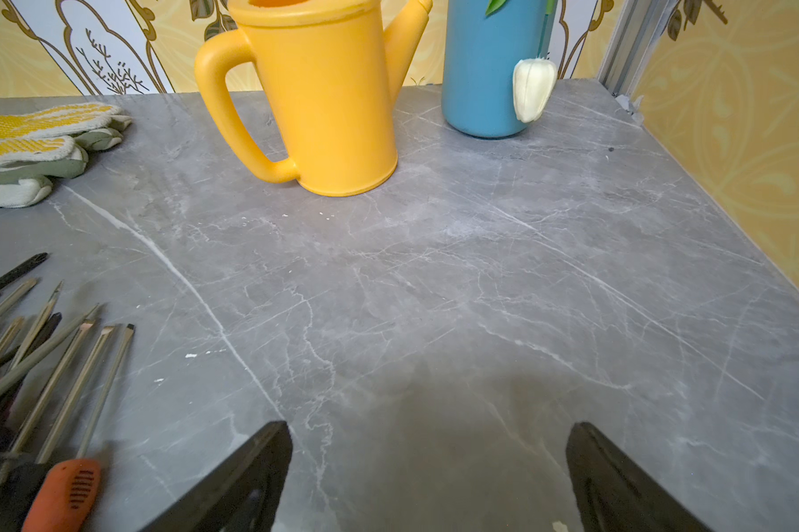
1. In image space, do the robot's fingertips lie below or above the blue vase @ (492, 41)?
below
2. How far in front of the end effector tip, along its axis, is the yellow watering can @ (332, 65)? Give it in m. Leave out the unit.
0.159
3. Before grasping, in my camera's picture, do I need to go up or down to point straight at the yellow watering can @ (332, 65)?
up
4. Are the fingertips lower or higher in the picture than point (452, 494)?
higher
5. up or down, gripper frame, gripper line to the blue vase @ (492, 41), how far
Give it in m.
0.132 up
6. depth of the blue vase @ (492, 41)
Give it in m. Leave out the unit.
0.241
